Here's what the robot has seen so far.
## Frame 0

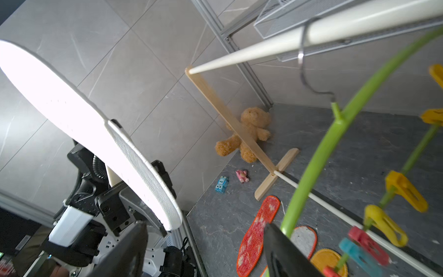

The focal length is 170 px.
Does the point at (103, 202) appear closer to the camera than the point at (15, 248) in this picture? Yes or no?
Yes.
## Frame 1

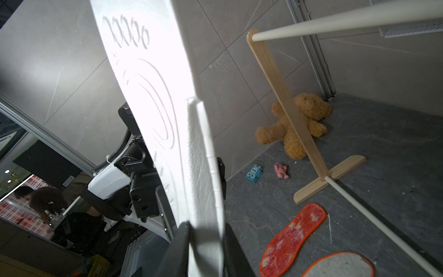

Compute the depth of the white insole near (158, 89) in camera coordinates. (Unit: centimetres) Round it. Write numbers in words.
Eight centimetres.
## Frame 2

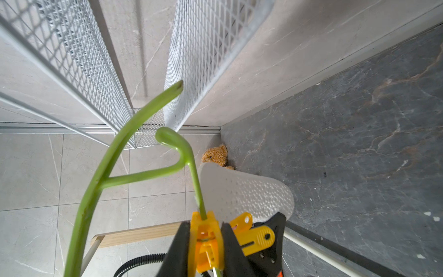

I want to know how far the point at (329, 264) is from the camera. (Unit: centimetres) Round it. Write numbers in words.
Thirty-five centimetres.
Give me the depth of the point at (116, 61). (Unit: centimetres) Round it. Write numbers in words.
Twenty-eight centimetres.
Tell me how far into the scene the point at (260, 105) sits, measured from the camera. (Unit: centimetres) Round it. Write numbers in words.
Fifty-two centimetres.
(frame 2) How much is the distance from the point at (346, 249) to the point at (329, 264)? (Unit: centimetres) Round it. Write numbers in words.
Five centimetres.
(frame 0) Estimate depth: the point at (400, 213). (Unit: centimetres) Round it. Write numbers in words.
Thirty-eight centimetres.
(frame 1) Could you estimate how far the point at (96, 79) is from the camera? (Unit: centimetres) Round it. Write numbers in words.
Fifty-eight centimetres.
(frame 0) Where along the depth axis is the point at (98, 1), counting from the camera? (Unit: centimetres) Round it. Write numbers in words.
Fifty-six centimetres.
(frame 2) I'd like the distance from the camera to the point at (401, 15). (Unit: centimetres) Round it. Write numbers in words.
Twenty-three centimetres.
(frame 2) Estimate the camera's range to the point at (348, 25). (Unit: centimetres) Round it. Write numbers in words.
Twenty-five centimetres.
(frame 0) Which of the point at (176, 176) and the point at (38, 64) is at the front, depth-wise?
The point at (38, 64).
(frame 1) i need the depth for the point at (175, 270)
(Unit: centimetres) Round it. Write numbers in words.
Six centimetres.
